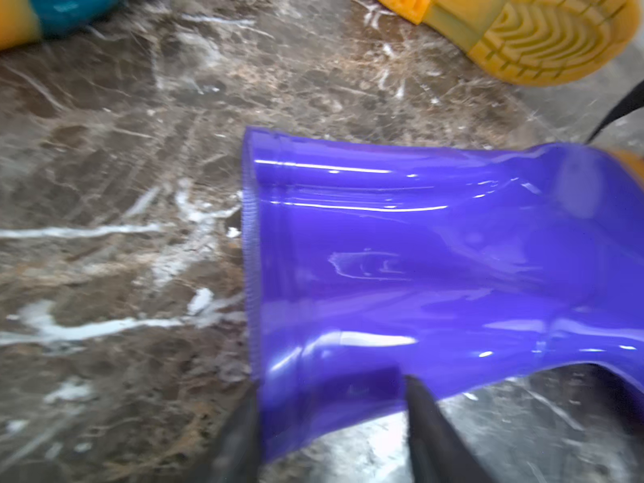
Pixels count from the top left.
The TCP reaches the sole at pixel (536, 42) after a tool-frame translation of 18.2 cm right, 12.7 cm up and 22.9 cm forward.
